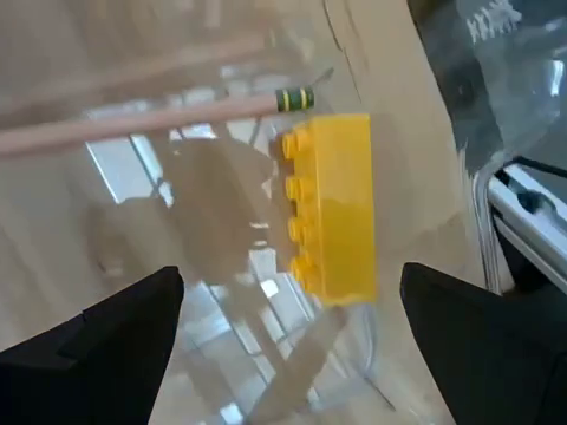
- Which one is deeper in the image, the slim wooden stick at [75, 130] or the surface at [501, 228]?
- My answer is the surface at [501, 228].
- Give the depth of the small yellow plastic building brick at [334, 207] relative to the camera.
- Somewhere near 138 millimetres.
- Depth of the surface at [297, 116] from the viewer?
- It's 161 millimetres away.
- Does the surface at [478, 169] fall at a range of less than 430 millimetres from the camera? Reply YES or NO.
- YES
